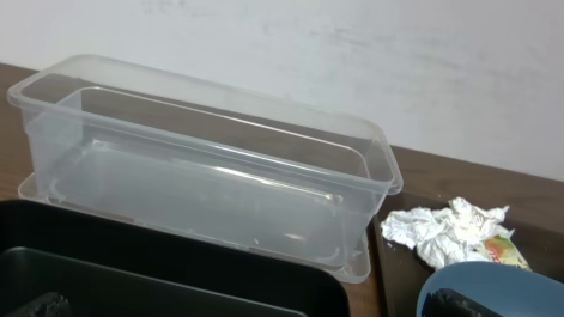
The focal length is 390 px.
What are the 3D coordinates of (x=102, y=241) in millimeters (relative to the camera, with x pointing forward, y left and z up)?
(282, 137, -63)

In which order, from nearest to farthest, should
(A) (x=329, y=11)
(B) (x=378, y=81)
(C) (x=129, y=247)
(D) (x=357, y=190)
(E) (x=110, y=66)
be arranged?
(C) (x=129, y=247)
(D) (x=357, y=190)
(E) (x=110, y=66)
(A) (x=329, y=11)
(B) (x=378, y=81)

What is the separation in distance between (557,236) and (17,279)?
0.57 metres

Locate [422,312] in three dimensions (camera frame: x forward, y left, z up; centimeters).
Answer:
(27.8, -9.8, -10.9)

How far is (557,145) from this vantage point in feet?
2.12

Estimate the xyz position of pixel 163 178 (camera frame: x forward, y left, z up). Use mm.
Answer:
(320, 100, -17)

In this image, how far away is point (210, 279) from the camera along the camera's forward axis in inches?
11.54

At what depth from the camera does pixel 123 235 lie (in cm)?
28.1

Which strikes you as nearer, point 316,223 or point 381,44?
point 316,223

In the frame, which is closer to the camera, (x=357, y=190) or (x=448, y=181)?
(x=357, y=190)

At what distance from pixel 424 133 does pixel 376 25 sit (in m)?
0.19

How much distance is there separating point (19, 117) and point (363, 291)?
0.44m

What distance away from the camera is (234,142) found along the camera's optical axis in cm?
42.5

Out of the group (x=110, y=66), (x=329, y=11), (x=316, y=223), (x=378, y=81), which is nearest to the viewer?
(x=316, y=223)

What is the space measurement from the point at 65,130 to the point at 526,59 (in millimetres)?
603

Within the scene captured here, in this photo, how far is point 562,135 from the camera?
2.096 feet

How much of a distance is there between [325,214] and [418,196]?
23.0 centimetres

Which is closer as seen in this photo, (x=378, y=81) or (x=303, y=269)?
(x=303, y=269)

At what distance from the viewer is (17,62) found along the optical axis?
1.933 feet

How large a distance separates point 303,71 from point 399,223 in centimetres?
28.0

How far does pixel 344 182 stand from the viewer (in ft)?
1.00

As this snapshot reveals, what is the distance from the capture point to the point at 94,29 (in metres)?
0.56

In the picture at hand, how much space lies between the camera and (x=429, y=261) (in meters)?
0.38
